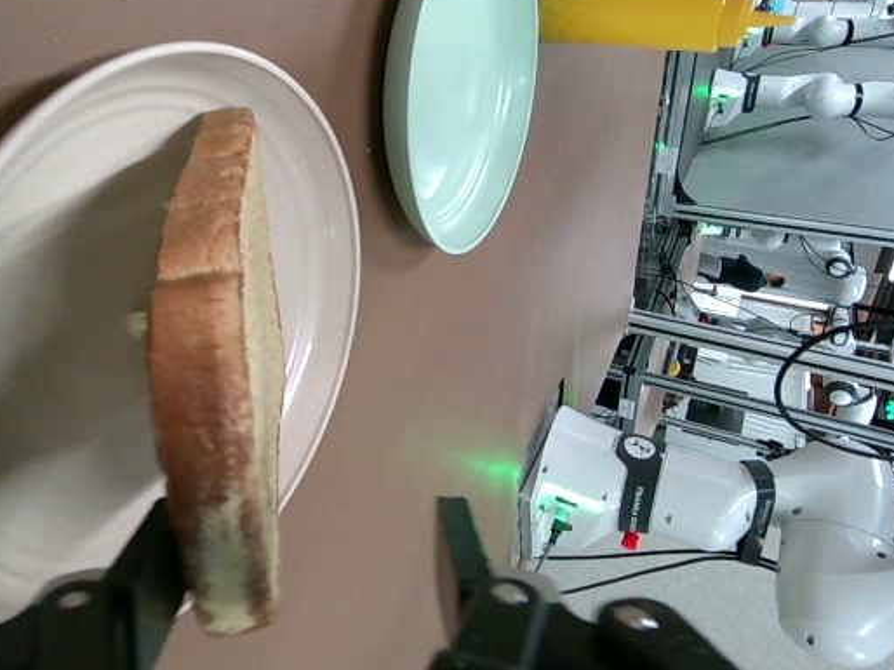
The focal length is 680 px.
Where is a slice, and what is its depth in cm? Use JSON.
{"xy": [216, 343], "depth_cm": 11.9}
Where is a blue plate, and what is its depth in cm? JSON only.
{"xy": [463, 47], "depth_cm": 42.3}
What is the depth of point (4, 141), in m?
0.165
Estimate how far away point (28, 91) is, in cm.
18.7
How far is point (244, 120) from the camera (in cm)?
20.9
